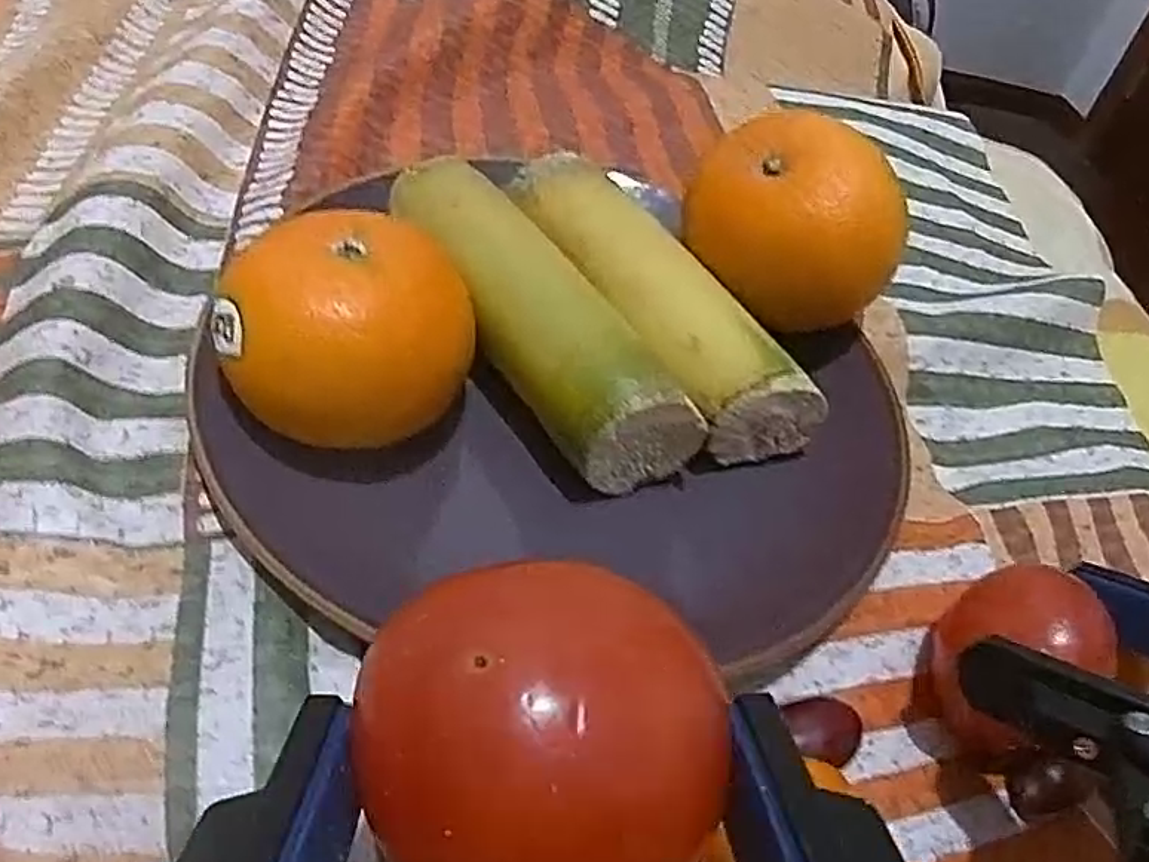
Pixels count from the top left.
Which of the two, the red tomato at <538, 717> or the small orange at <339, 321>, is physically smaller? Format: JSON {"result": "red tomato"}
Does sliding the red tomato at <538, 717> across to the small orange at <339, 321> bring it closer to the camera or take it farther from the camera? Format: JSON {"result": "farther"}
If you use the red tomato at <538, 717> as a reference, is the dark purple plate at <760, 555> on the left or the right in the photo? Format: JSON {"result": "right"}
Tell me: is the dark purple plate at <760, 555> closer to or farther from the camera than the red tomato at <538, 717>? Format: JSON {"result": "farther"}
